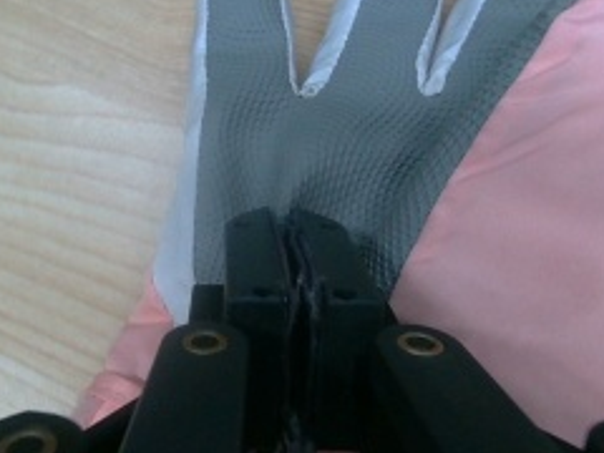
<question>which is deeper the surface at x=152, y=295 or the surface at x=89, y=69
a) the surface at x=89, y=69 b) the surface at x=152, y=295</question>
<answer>a</answer>
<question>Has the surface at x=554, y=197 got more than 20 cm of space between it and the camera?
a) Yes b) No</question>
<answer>b</answer>
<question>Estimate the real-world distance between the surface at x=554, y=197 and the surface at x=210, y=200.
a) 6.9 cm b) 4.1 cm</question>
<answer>a</answer>
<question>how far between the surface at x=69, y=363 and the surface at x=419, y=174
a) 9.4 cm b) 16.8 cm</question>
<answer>a</answer>
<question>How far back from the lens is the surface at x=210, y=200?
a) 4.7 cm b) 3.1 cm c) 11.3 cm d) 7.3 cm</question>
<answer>c</answer>
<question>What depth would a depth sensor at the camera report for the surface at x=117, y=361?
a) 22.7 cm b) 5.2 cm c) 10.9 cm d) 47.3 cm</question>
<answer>c</answer>
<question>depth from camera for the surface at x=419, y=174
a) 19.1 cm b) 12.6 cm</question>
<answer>b</answer>
